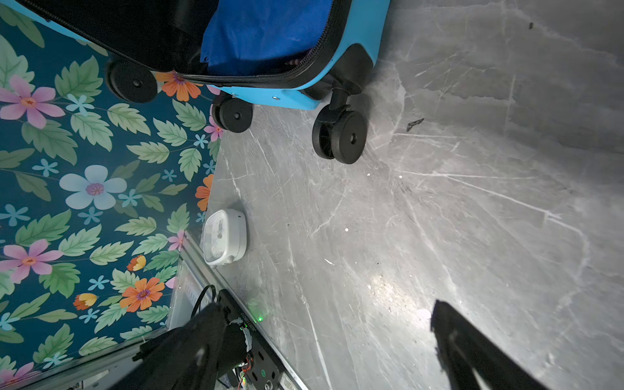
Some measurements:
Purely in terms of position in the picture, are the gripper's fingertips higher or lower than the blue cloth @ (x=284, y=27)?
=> lower
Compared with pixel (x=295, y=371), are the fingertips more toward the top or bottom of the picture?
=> top
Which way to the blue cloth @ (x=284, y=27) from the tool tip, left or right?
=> left
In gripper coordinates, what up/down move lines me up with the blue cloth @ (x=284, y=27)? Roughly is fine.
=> up 12cm
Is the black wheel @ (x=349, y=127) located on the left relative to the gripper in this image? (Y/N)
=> N
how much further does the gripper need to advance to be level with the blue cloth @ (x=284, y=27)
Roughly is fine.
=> 18cm
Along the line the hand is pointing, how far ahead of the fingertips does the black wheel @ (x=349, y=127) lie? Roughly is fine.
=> 19cm
